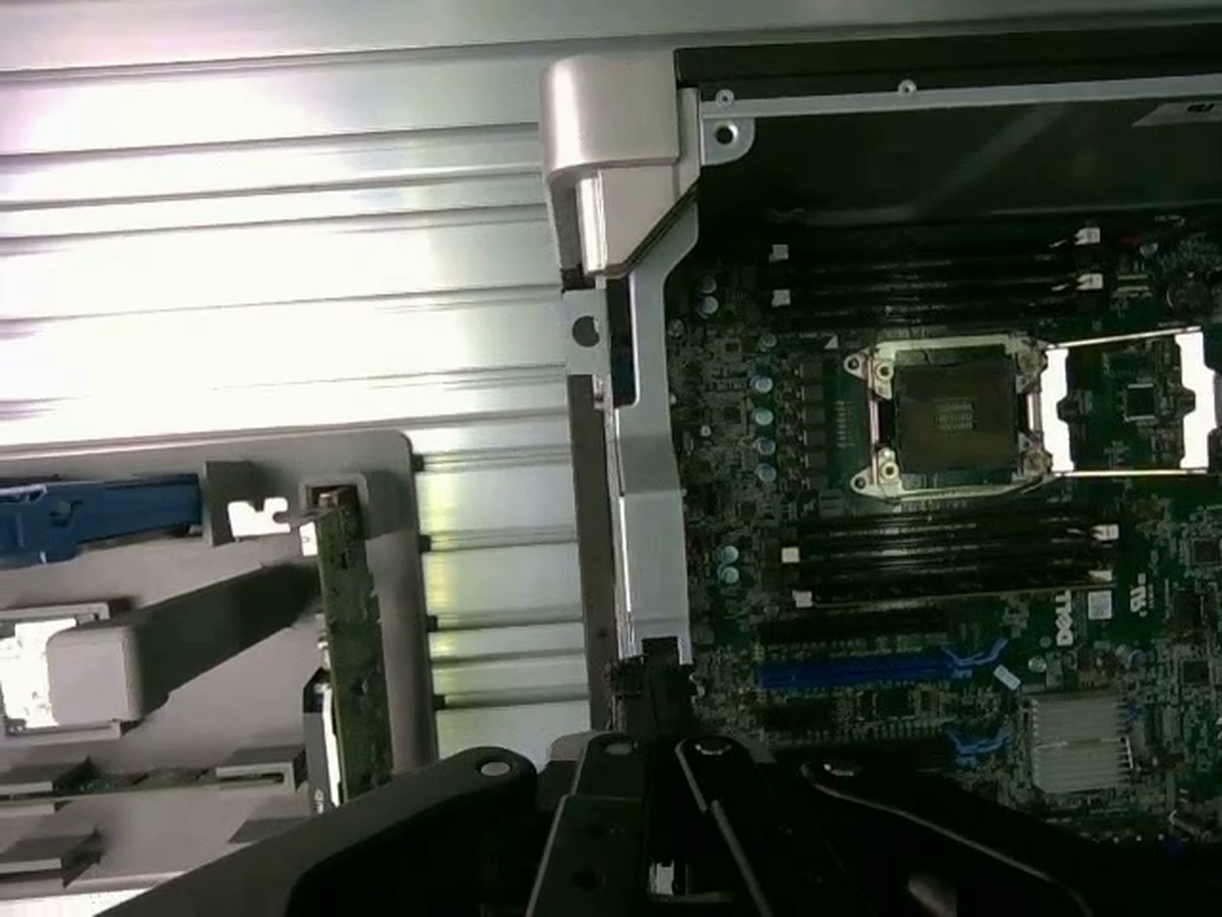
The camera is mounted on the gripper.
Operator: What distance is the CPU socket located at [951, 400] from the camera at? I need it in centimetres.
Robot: 35.3 centimeters
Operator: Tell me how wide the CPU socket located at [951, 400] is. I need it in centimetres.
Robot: 8.0 centimeters
